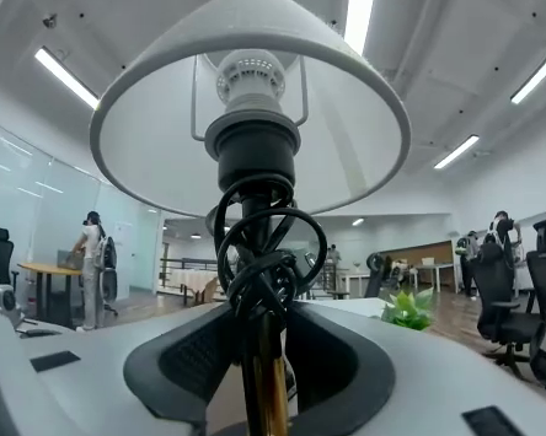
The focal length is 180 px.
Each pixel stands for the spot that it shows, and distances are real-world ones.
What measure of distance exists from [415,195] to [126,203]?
666.0 cm

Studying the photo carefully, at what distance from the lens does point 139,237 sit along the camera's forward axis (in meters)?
3.861

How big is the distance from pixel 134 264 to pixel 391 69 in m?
6.126

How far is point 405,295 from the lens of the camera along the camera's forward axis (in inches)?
19.17

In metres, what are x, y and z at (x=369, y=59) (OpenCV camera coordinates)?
(1.277, -2.051, 1.800)

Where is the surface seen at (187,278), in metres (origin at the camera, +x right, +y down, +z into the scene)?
(-1.608, 1.154, 3.269)

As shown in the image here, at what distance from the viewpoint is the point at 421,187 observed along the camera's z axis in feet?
12.867

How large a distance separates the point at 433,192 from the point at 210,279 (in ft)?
18.316

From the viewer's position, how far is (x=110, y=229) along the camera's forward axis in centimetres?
293.7

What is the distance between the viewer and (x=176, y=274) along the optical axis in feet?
11.079

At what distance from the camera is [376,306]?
1133 mm

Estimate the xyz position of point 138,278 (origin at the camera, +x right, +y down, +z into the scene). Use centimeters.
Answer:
(-322.8, 148.9, 381.6)

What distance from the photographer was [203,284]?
3.381m

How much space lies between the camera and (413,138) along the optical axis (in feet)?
10.223

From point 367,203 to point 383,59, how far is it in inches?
118.49

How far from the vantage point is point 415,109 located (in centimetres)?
243.9
